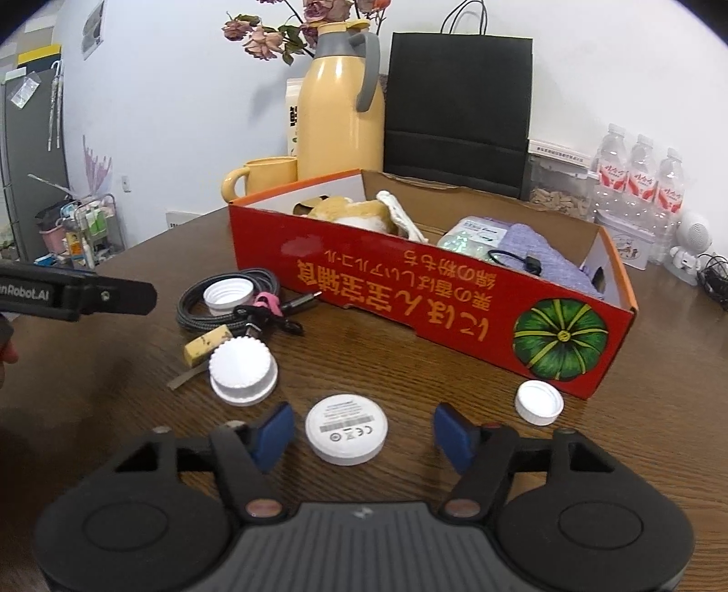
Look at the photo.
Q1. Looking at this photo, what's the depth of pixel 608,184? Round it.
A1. 43 cm

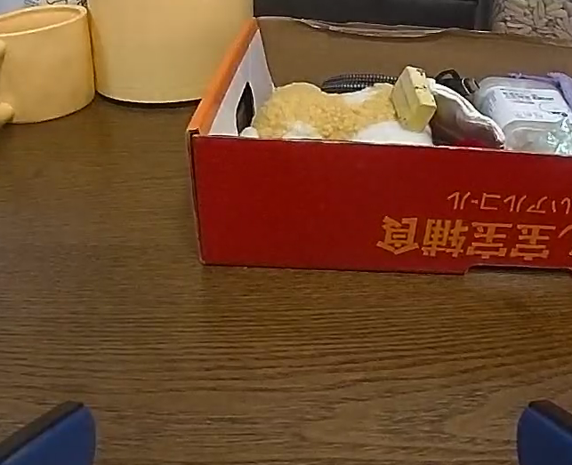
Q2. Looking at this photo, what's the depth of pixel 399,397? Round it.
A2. 25 cm

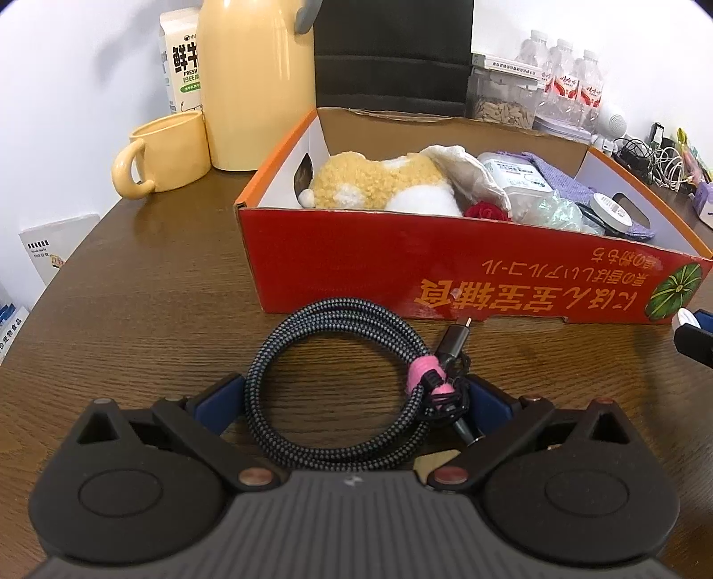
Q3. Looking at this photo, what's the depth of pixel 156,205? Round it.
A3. 31 cm

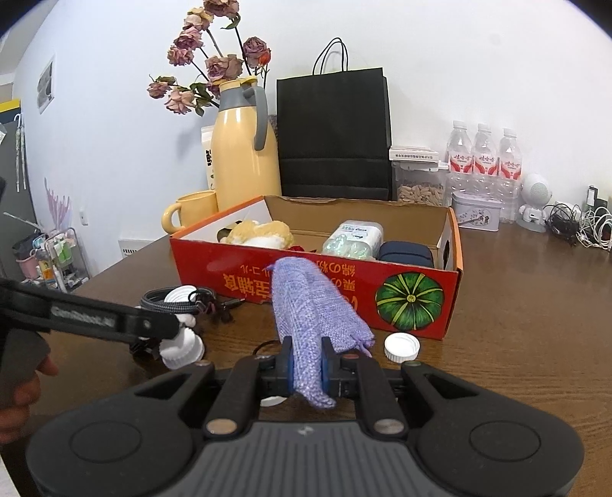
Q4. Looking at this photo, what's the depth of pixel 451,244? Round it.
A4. 28 cm

